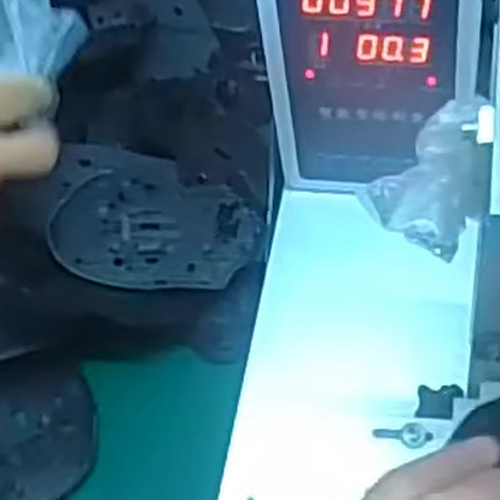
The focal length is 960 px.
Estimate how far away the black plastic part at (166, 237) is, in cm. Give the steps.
Edge pixels: (50, 216), (253, 249)
True size ≈ 11.6 cm
Size in the image = √((253 - 50)² + (249 - 216)²) = 206 px
Depth = focal length × true size / size in the image = 960 × 11.6 / 206 = 54.1 cm
